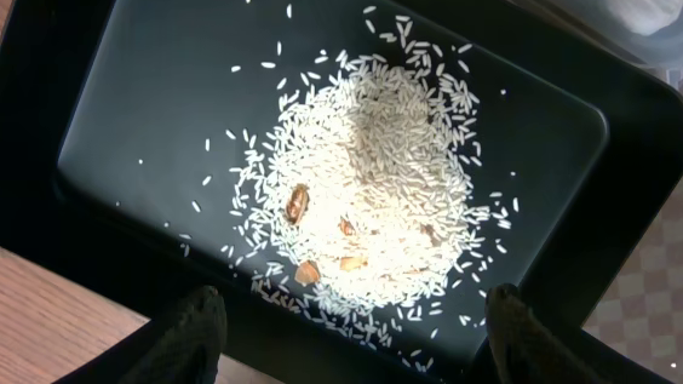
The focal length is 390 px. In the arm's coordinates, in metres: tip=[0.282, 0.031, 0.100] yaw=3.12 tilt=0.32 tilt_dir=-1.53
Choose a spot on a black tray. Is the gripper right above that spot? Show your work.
Black tray: at (132, 269)
Spot straight below the gripper: (354, 206)
Gap right in the image ~ -0.110 m
Gap up in the image ~ -0.032 m
Image right, in the arm's axes = (cos(yaw), sin(yaw)) = (cos(3.12), sin(3.12)) = (-1.000, 0.022)
Image up, in the arm's axes = (-sin(yaw), cos(yaw)) = (-0.022, -1.000)
Move = gap right * image right + gap up * image up = -0.110 * (-1.000, 0.022) + (-0.032) * (-0.022, -1.000) = (0.111, 0.030) m
Goal = tip + move = (0.282, 0.031) + (0.111, 0.030) = (0.393, 0.061) m
Length of the move = sqrt(0.111**2 + 0.030**2) = 0.115 m
Lined up (within 0.02 m)? 0.115 >= 0.02, so no
